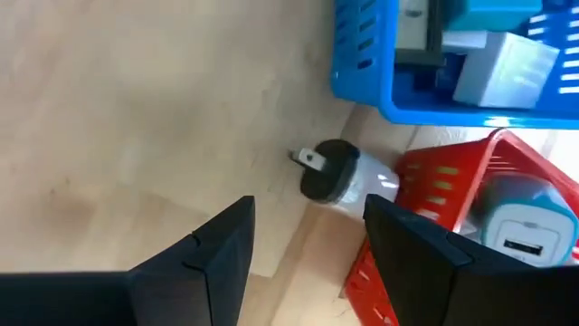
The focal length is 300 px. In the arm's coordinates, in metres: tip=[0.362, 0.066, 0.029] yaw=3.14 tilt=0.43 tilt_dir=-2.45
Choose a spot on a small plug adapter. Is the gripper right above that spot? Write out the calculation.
Small plug adapter: at (339, 177)
Going straight down, the gripper lands at: (282, 190)
Offset right in the picture ≈ 0.019 m
Offset up in the picture ≈ 0.009 m
Picture right, in the arm's axes = (cos(yaw), sin(yaw)) = (cos(3.14), sin(3.14)) = (-1.000, 0.002)
Picture up, in the arm's axes = (-sin(yaw), cos(yaw)) = (-0.002, -1.000)
Move = offset right × picture right + offset up × picture up = 0.019 × (-1.000, 0.002) + 0.009 × (-0.002, -1.000) = (-0.019, -0.009) m
New position = tip + move = (0.362, 0.066) + (-0.019, -0.009) = (0.343, 0.057) m
Length of the move = √((-0.019)² + (-0.009)²) = 0.021 m
Lined up (within 0.02 m)? 0.021 ≥ 0.02, so no
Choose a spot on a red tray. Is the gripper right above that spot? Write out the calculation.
Red tray: at (425, 196)
Going straight down, the gripper lands at: (282, 190)
Offset right in the picture ≈ 0.062 m
Offset up in the picture ≈ -0.001 m
Picture right, in the arm's axes = (cos(yaw), sin(yaw)) = (cos(3.14), sin(3.14)) = (-1.000, 0.002)
Picture up, in the arm's axes = (-sin(yaw), cos(yaw)) = (-0.002, -1.000)
Move = offset right × picture right + offset up × picture up = 0.062 × (-1.000, 0.002) + (-0.001) × (-0.002, -1.000) = (-0.062, 0.001) m
New position = tip + move = (0.362, 0.066) + (-0.062, 0.001) = (0.300, 0.067) m
Length of the move = √((-0.062)² + 0.001²) = 0.062 m
Lined up (within 0.02 m)? 0.062 ≥ 0.02, so no
